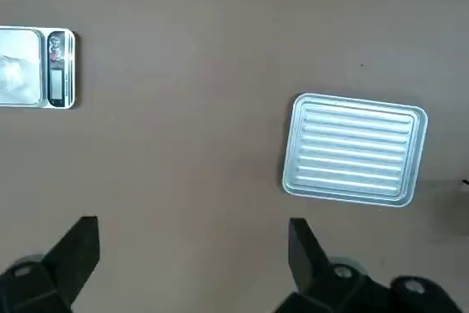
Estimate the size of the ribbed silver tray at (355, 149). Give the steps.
True size ~ 25.8 cm
Opposite edges: (288, 142), (420, 159)
Size in pixels = sqrt((420 - 288)**2 + (159 - 142)**2) = 133 px
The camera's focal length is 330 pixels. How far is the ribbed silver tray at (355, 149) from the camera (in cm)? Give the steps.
Distance from the camera = focal length * true size / size in pixels = 330 * 25.8 / 133 = 64.0 cm
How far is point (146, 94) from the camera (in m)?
0.63
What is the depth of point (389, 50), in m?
0.61
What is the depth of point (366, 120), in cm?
62.4
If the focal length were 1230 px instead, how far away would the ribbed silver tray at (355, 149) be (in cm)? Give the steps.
Distance from the camera = focal length * true size / size in pixels = 1230 * 25.8 / 133 = 238.6 cm
